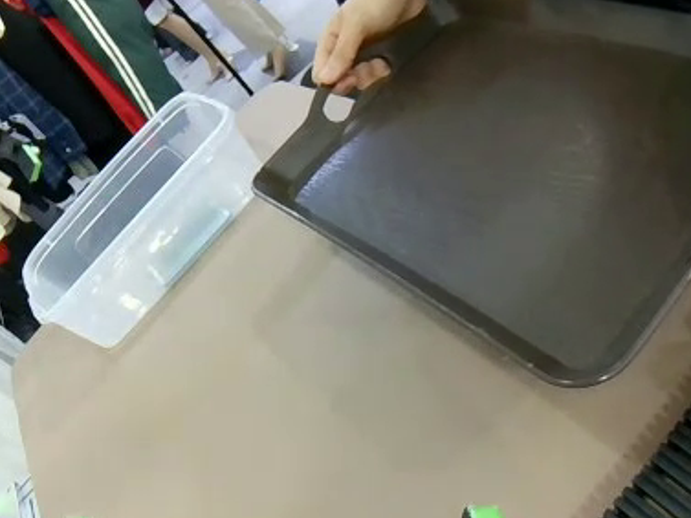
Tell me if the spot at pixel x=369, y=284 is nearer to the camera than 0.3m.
no
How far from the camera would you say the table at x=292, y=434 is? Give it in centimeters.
51.9cm
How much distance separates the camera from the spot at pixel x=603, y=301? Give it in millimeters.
346mm
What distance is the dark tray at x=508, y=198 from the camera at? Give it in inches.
17.3in
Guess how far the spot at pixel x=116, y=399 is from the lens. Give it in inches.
27.3in
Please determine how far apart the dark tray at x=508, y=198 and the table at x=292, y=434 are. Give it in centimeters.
25.1cm
